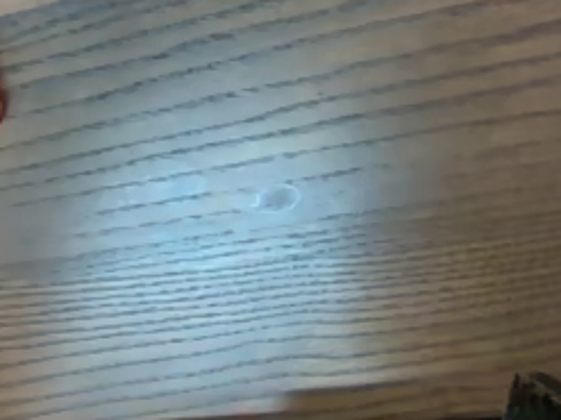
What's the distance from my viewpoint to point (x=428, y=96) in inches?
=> ~9.9 inches
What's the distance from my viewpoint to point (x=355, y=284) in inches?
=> ~11.3 inches
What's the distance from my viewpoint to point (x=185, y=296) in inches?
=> ~11.2 inches
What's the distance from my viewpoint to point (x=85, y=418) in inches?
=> ~12.2 inches
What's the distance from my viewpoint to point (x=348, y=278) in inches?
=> ~11.2 inches
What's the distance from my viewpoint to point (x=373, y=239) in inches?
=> ~10.9 inches
